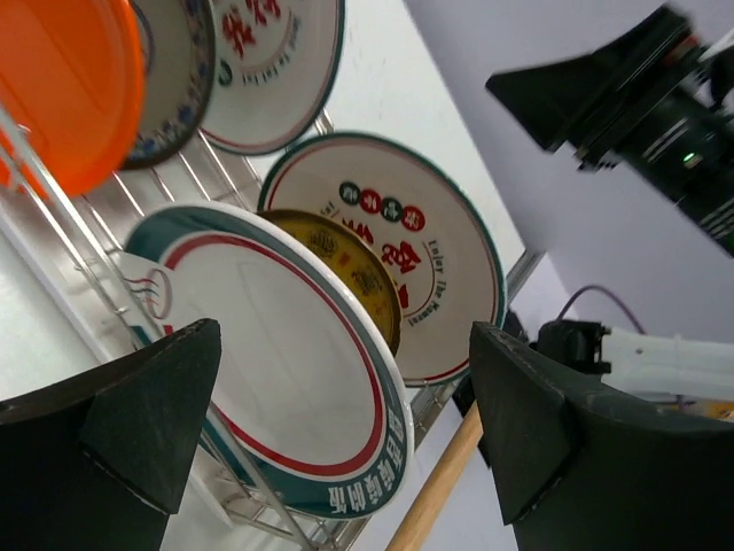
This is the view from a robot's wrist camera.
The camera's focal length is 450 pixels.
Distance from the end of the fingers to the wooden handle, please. 15.1 centimetres.
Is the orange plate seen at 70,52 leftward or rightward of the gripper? Left.
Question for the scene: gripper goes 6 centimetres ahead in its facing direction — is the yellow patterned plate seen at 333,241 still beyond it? Yes.
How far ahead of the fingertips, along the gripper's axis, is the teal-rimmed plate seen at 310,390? 2.1 centimetres.
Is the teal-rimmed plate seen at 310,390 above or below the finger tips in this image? Below.
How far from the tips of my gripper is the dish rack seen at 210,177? 29.3 centimetres.
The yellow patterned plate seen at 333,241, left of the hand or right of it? Left.
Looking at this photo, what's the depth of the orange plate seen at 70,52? 23.3 centimetres.
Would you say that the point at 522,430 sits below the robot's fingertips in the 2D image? Yes.
